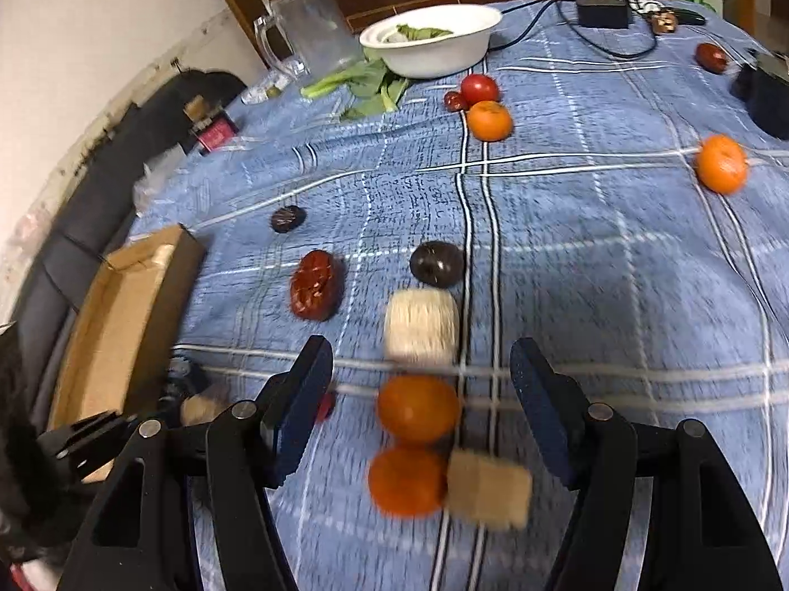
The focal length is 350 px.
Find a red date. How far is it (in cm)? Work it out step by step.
Pixel: (317, 276)
Edge pixels: (290, 282), (341, 287)
Span in the image = √((341 − 290)² + (287 − 282)²) = 51 px
True span ≈ 3.1 cm
Depth = focal length × true span / span in the image = 350 × 3.1 / 51 = 21.3 cm
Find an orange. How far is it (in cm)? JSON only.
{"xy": [407, 478], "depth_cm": 10.8}
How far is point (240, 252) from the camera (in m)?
0.264
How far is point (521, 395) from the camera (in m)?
0.096
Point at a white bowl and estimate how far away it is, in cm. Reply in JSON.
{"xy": [451, 54], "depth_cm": 28.9}
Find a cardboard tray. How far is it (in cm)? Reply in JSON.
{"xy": [127, 324], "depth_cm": 26.9}
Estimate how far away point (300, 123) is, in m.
0.372
